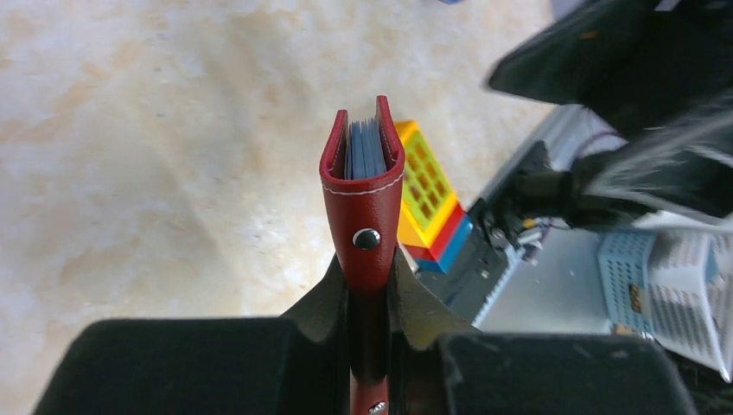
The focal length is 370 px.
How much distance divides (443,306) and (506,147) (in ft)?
1.488

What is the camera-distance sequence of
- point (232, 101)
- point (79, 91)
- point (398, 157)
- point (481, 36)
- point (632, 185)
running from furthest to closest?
point (481, 36) > point (232, 101) > point (79, 91) > point (632, 185) > point (398, 157)

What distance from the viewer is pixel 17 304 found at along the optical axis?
0.584ft

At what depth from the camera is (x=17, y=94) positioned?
0.175 m

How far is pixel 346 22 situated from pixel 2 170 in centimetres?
24.2

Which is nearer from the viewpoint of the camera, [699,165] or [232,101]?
[699,165]

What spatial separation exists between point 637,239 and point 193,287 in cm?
80.3

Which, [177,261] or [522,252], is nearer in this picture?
[177,261]

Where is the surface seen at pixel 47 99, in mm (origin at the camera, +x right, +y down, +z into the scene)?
(-160, -53, 182)

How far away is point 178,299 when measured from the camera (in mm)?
227

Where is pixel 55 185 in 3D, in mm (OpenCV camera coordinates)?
(-159, -11, 185)

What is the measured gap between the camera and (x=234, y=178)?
9.77 inches

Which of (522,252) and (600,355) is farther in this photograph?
(522,252)

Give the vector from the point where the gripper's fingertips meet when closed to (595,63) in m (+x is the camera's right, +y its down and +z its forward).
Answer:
(0.101, -0.084, 0.017)

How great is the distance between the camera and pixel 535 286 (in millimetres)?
566

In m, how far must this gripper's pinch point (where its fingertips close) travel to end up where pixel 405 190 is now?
0.171

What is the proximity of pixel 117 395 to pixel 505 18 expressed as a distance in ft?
1.823

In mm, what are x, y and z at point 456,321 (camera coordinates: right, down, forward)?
(18, 25, 81)

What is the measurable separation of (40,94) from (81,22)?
4.3 cm

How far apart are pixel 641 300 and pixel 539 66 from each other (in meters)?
0.770

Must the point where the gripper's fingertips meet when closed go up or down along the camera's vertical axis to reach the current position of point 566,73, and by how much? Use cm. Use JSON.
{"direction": "up", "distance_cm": 7.9}

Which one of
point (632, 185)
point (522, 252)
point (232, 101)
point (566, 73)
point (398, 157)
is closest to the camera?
point (398, 157)

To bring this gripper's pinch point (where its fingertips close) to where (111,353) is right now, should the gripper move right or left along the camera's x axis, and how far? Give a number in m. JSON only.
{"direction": "left", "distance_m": 0.023}

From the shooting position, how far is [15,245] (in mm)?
176

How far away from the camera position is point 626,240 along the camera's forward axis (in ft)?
2.425

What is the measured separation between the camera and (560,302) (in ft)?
2.087

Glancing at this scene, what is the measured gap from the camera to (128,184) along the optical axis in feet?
0.677
